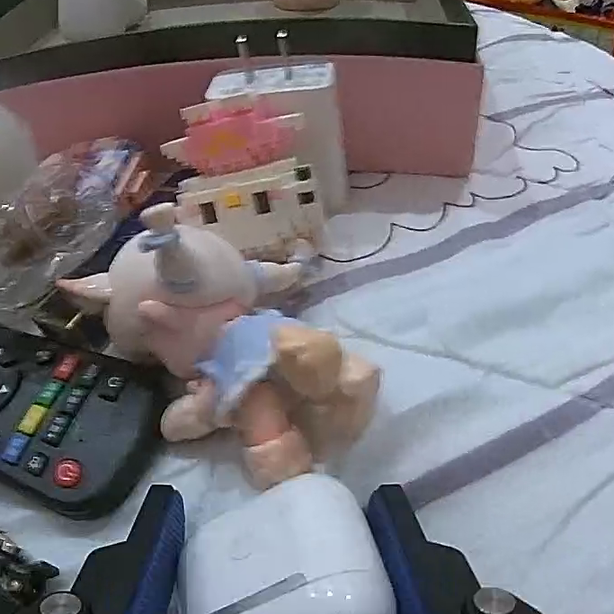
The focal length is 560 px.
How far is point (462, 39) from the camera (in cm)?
14.8
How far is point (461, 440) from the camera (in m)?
0.125
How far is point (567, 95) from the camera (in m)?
0.224
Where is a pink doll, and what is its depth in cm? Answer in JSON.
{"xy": [180, 293], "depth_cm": 12.5}
